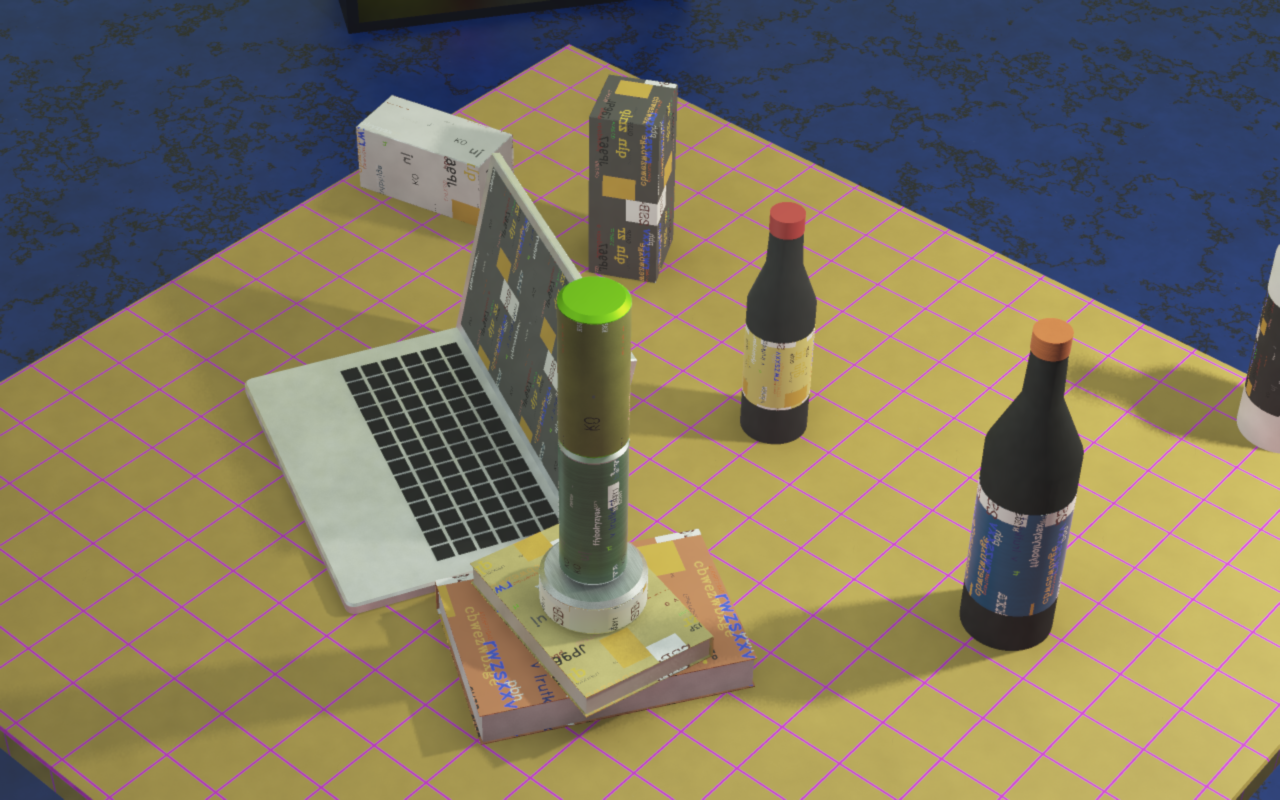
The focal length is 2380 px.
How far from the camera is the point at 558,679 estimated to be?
1838 millimetres

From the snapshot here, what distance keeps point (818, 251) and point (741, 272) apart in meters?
0.084

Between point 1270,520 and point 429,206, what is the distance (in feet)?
2.835

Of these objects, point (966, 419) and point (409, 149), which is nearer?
point (966, 419)

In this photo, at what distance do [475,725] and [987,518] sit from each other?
1.404 feet

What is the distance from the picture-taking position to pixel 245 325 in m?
2.219

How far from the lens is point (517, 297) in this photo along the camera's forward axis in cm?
206.9

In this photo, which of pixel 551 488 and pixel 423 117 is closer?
pixel 551 488

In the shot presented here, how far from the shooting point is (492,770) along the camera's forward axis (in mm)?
1815

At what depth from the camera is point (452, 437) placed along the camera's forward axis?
6.840ft

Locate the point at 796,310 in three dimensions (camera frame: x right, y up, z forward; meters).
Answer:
(0.132, 0.076, 2.013)

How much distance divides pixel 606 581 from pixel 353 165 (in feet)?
5.694

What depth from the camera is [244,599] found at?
6.395ft

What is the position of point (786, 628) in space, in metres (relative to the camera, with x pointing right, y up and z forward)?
(0.119, -0.185, 1.934)

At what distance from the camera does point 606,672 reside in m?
1.819

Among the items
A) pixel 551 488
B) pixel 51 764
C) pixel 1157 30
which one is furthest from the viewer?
pixel 1157 30

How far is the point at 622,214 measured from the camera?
223.4 cm
